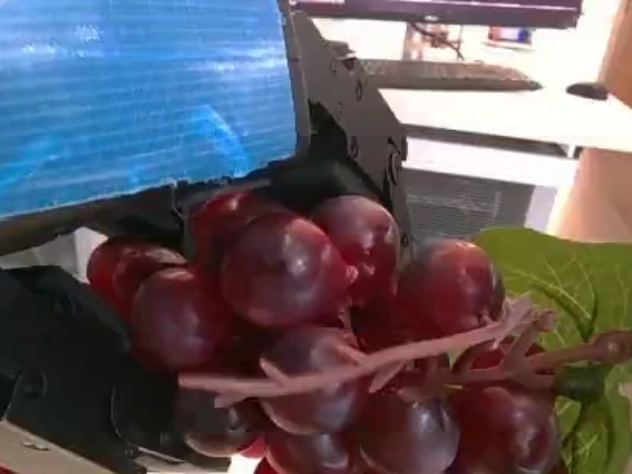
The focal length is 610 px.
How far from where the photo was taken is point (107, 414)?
0.309 ft

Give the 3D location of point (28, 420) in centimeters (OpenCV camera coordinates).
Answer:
(-4.1, 2.6, 8.3)

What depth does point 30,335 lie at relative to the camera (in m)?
0.09

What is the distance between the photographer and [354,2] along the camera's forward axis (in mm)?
1247

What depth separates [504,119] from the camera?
1118 mm

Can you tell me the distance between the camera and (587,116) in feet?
3.79

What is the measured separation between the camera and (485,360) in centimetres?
9.7

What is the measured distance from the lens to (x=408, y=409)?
0.292 feet

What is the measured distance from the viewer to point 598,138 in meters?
1.12

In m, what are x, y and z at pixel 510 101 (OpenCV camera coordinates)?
(0.376, -0.261, 1.201)

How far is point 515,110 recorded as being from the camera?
1144 mm
